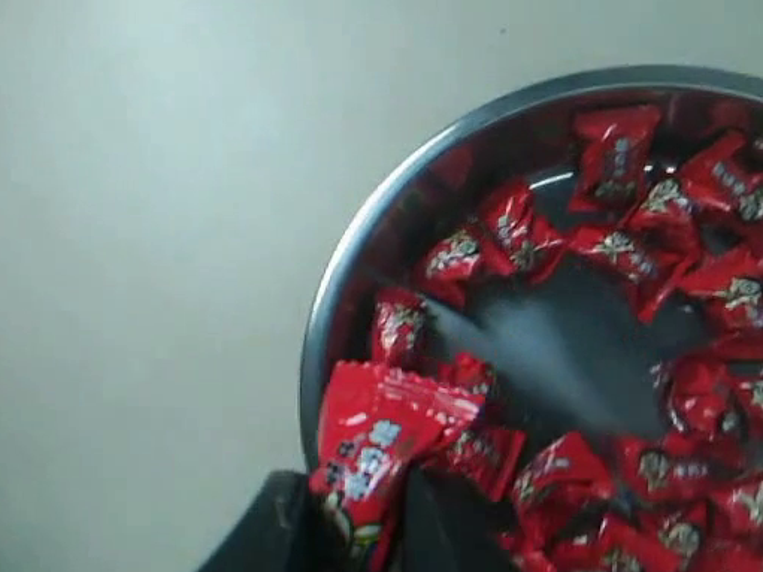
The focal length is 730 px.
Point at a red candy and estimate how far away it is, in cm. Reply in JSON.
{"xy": [615, 135], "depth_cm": 26.9}
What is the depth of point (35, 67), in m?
0.352
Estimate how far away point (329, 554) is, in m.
0.112
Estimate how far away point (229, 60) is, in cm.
33.2
